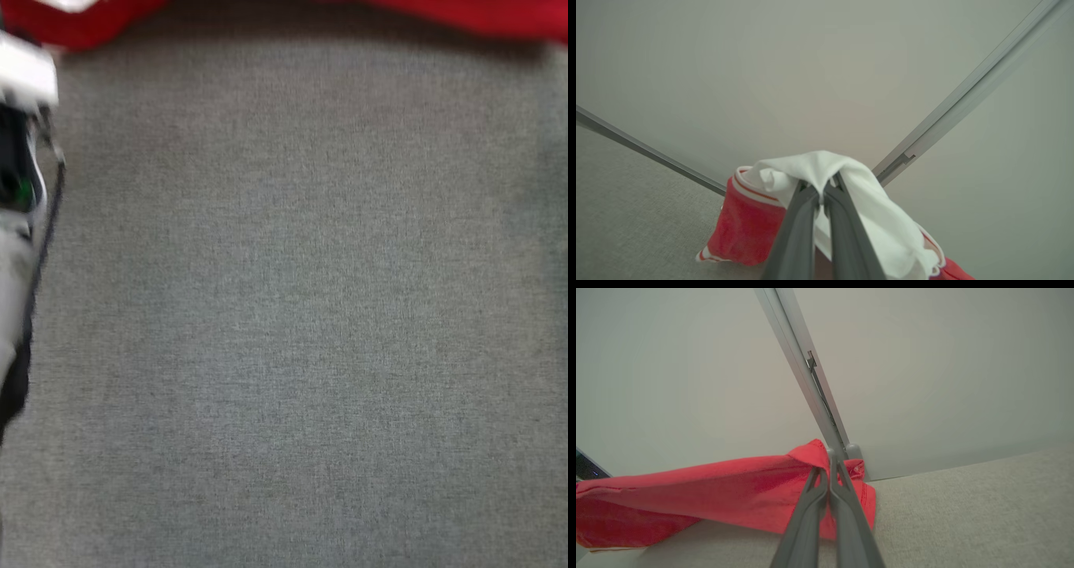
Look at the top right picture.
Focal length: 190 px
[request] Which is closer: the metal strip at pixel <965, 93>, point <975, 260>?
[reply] metal strip at pixel <965, 93>
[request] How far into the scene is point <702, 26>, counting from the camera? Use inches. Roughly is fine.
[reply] 15
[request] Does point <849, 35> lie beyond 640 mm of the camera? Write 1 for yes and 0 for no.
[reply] 0
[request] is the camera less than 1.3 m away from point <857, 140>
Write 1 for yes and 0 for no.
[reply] 1
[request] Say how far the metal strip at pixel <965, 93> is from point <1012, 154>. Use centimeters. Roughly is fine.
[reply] 25
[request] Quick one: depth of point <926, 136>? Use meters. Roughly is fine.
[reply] 0.50
